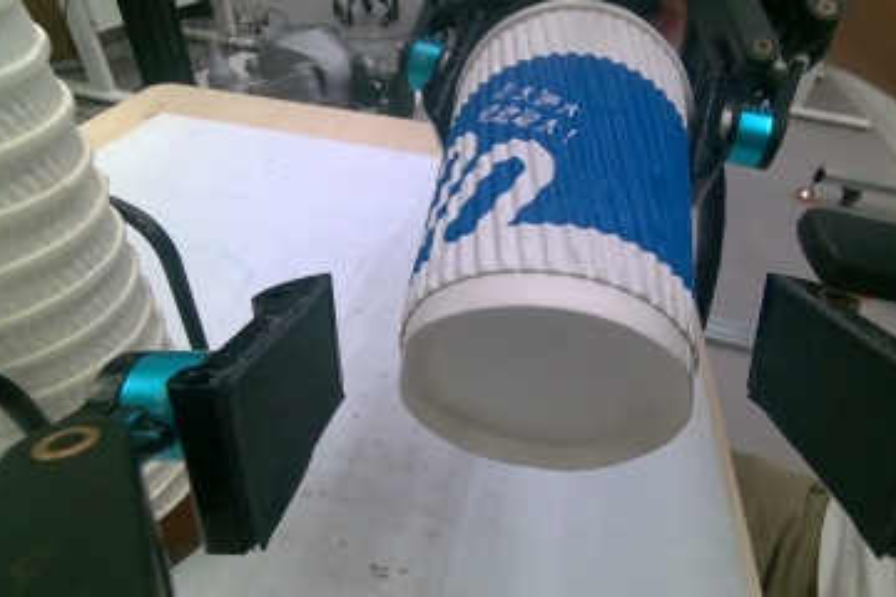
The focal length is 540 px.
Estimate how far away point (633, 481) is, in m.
0.279
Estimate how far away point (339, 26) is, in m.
2.785
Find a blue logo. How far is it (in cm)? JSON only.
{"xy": [583, 118], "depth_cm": 11.2}
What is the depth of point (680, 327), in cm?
9.7
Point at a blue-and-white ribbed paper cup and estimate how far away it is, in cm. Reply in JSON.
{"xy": [551, 327], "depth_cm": 9.1}
